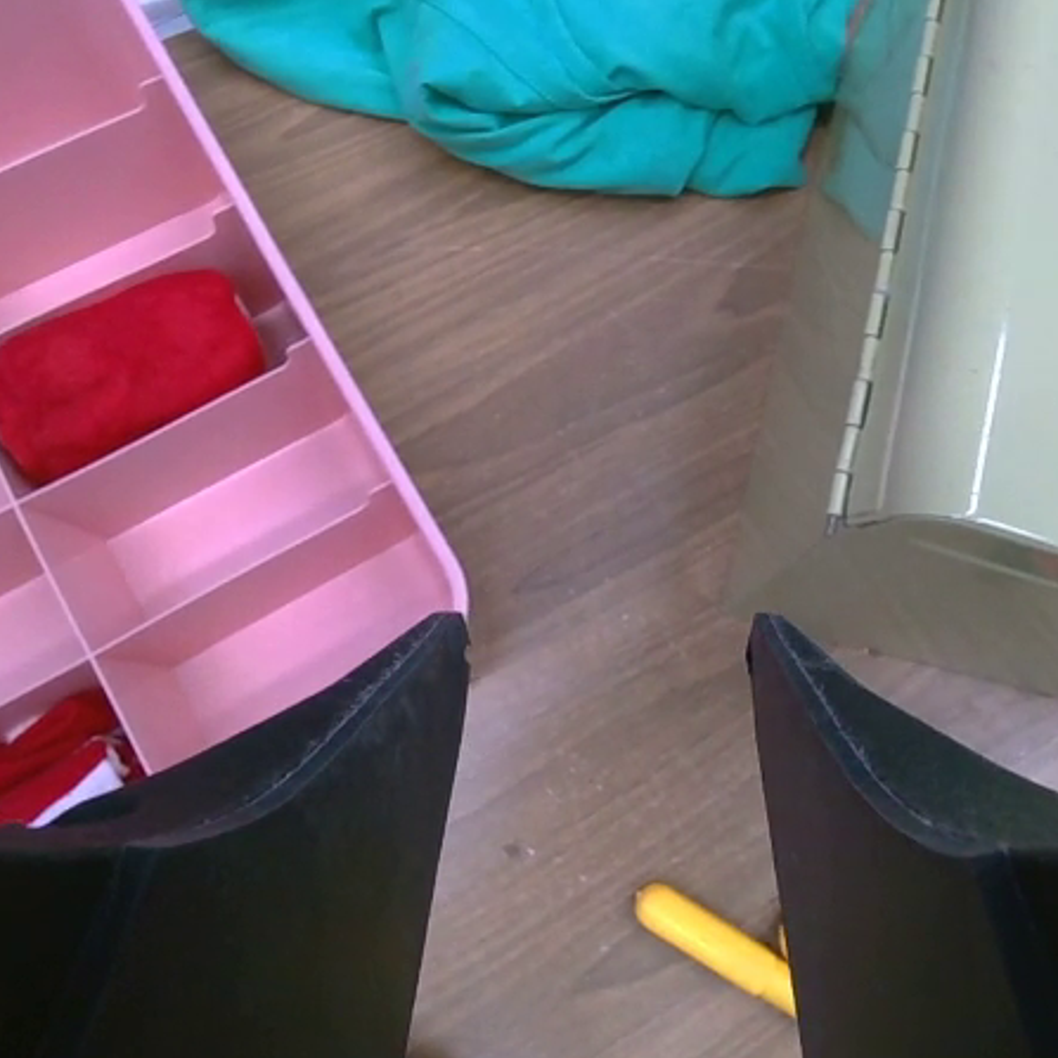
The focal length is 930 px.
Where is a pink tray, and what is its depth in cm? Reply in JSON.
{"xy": [207, 614], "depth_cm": 33.2}
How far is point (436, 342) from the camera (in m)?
0.405
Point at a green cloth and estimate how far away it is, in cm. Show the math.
Location: (640, 67)
Endpoints: (244, 67), (836, 67)
Size in the image = 836 - 244 = 592 px
Actual size ≈ 27.0 cm
Distance = focal length × actual size / size in the image = 930 × 27.0 / 592 = 42.4 cm
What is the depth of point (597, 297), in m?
0.417
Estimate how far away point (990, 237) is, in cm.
21.6
